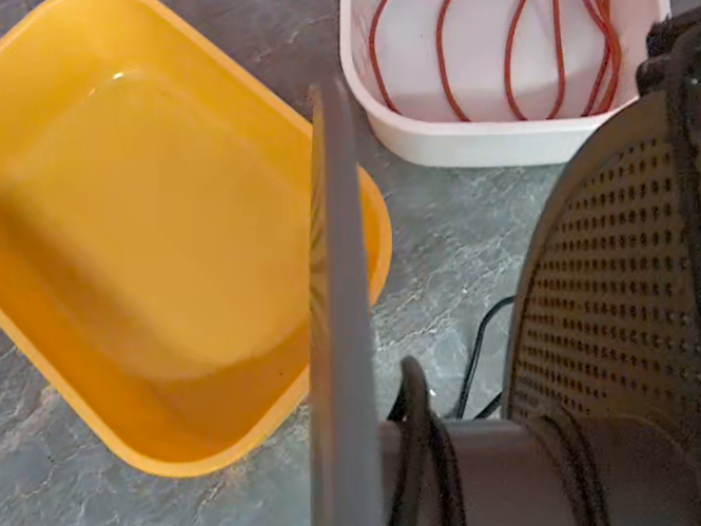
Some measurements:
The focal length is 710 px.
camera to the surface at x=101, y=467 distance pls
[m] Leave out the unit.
0.376
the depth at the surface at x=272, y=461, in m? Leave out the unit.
0.368
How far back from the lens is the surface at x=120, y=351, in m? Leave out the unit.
0.389
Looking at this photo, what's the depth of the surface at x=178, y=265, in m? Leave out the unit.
0.402
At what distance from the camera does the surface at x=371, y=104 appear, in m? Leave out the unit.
0.351
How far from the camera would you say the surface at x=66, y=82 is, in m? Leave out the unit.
0.419
